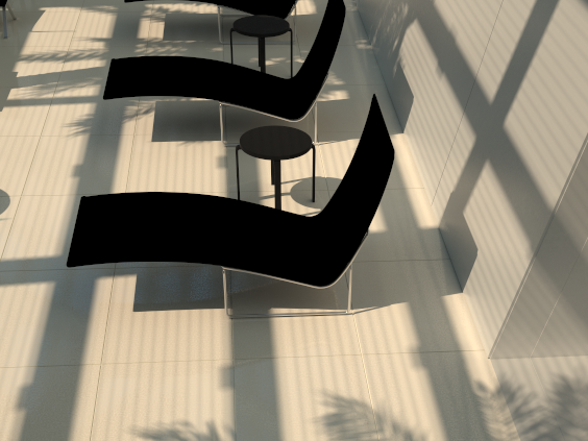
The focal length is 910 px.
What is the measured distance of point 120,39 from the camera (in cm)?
1085

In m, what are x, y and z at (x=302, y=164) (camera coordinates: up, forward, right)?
(0.46, 8.21, 0.08)

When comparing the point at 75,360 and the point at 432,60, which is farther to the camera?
the point at 432,60

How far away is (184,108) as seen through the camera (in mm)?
9207

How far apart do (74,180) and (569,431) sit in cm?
462

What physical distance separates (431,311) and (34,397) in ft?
8.71

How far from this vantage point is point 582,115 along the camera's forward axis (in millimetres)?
5183

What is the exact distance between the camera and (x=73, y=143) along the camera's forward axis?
8.51m

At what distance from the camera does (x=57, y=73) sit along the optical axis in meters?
9.94

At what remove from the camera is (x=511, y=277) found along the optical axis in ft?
18.5

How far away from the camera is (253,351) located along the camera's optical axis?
5.82 m

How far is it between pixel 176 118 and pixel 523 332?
4481 millimetres

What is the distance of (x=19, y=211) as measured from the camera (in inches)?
292

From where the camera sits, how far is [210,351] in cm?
582

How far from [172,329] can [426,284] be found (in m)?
1.84

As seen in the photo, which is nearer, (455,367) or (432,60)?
(455,367)

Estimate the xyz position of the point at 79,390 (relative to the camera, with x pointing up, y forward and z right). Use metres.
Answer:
(-1.01, 5.47, -1.30)

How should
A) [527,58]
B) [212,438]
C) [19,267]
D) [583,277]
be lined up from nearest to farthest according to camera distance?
[212,438] < [583,277] < [527,58] < [19,267]

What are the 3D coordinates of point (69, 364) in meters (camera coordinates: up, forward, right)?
(-0.89, 5.70, -1.40)

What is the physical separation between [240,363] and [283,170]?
272 centimetres

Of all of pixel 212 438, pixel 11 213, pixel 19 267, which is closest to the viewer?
pixel 212 438

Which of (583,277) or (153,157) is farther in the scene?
(153,157)

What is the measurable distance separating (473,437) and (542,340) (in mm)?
951
